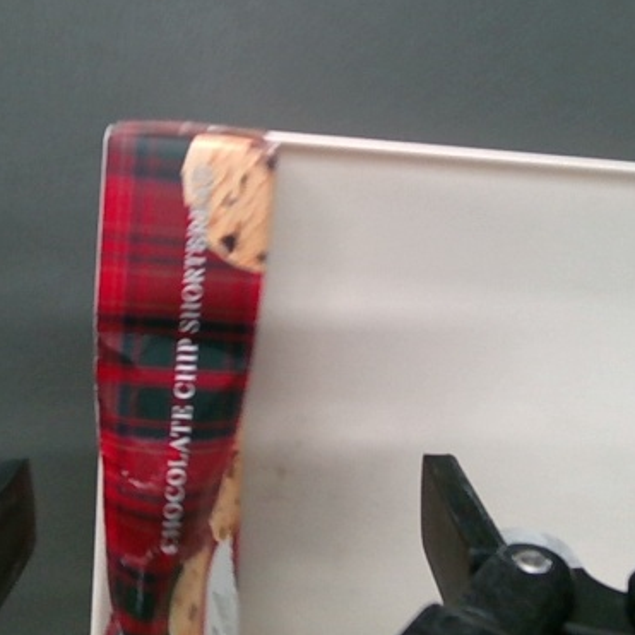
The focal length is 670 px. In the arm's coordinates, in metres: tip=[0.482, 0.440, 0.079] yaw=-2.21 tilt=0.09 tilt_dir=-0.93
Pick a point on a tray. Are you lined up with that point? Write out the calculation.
Tray: at (541, 343)
Where the gripper would land: (222, 459)
Offset right in the picture ≈ 0.120 m
Offset up in the picture ≈ 0.006 m
Picture right, in the arm's axes = (cos(yaw), sin(yaw)) = (cos(-2.21), sin(-2.21)) = (-0.597, -0.803)
Picture up, in the arm's axes = (-sin(yaw), cos(yaw)) = (0.803, -0.597)
Move = offset right · picture right + offset up · picture up = 0.120 · (-0.597, -0.803) + 0.006 · (0.803, -0.597) = (-0.067, -0.100) m
Target = tip + move = (0.482, 0.440) + (-0.067, -0.100) = (0.415, 0.340) m
Distance to move = √((-0.067)² + (-0.100)²) = 0.120 m
Lined up (within 0.02 m)? 0.120 ≥ 0.02, so no
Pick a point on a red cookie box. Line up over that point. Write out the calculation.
Red cookie box: at (173, 343)
Where the gripper would land: (222, 459)
Offset right in the picture ≈ -0.010 m
Offset up in the picture ≈ 0.031 m
Picture right, in the arm's axes = (cos(yaw), sin(yaw)) = (cos(-2.21), sin(-2.21)) = (-0.597, -0.803)
Picture up, in the arm's axes = (-sin(yaw), cos(yaw)) = (0.803, -0.597)
Move = offset right · picture right + offset up · picture up = -0.010 · (-0.597, -0.803) + 0.031 · (0.803, -0.597) = (0.031, -0.010) m
Target = tip + move = (0.482, 0.440) + (0.031, -0.010) = (0.513, 0.430) m
Distance to move = √(0.031² + (-0.010)²) = 0.033 m
Lined up to begin with (within 0.02 m)? 0.033 ≥ 0.02, so no
